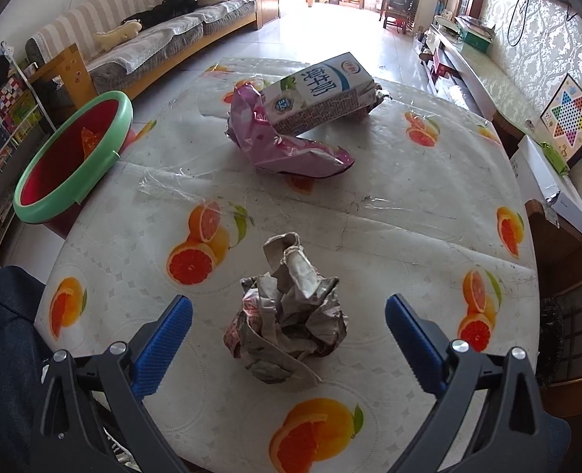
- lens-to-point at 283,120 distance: 0.202m
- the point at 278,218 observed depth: 0.195m
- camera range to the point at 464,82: 0.722m
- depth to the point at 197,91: 0.294m
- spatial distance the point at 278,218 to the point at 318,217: 0.033m
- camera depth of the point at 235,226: 0.191m
